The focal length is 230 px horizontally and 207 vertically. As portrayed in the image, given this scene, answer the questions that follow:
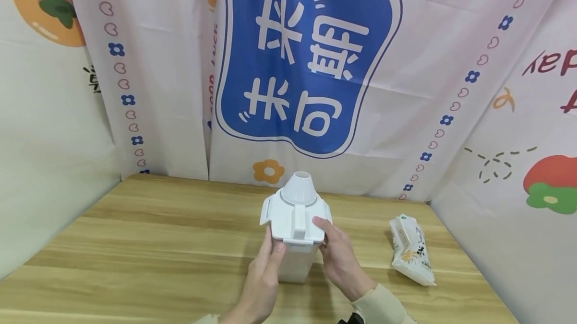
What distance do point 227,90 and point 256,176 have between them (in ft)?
0.99

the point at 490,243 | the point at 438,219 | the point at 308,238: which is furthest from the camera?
the point at 438,219

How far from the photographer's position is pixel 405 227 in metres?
0.57

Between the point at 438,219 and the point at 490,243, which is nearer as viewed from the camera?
the point at 490,243

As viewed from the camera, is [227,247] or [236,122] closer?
[227,247]

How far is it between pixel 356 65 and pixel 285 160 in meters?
0.35

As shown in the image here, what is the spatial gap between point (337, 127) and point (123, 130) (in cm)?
60.0

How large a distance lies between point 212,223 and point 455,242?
2.263ft

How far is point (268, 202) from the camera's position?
1.576 ft

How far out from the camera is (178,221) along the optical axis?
0.59m

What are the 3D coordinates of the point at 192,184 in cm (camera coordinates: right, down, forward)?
(-30.0, 8.0, 73.7)

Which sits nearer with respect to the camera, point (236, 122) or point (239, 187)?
point (236, 122)

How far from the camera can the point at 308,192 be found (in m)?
0.48

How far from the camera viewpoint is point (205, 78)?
0.62 metres

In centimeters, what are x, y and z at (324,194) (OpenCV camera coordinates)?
(12.8, 12.7, 80.2)

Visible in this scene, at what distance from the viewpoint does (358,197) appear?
31.73 inches

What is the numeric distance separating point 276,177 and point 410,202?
19.45 inches

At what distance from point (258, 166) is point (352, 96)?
36.0cm

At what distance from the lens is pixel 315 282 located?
0.49m

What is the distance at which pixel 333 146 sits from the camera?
675 mm

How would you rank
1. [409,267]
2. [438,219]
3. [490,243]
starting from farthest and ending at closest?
[438,219] → [490,243] → [409,267]

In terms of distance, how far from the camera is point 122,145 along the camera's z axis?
688mm

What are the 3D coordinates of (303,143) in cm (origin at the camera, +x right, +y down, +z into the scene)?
(4.3, -5.9, 66.9)
